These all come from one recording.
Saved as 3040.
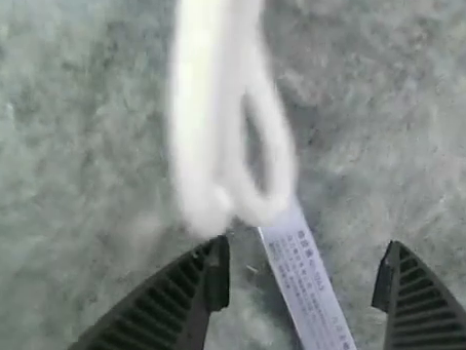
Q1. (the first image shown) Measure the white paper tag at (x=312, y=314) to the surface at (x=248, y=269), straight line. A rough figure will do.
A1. 0.03 m

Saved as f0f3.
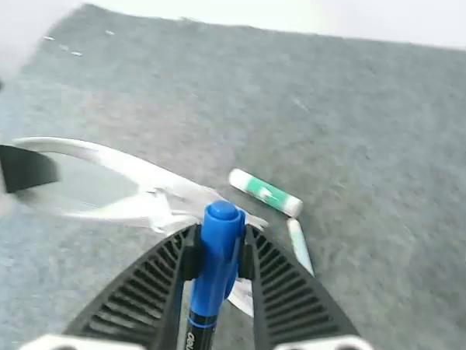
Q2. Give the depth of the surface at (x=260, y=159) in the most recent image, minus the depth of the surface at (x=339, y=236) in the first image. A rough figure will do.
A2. 0.26 m

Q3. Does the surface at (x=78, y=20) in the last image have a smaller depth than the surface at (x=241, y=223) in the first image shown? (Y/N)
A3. N

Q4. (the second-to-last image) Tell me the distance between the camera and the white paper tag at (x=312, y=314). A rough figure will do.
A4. 0.15 m

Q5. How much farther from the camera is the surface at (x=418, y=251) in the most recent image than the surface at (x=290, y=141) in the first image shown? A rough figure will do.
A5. 0.15 m

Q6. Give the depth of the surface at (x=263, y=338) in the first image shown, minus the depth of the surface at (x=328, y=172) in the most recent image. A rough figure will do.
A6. -0.23 m

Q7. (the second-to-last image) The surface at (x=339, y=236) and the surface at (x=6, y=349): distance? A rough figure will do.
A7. 0.12 m

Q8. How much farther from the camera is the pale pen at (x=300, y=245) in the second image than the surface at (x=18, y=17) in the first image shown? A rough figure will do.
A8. 0.18 m

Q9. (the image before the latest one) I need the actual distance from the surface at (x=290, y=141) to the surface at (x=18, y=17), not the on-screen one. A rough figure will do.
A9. 0.11 m

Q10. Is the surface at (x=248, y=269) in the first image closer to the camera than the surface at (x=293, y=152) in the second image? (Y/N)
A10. Y

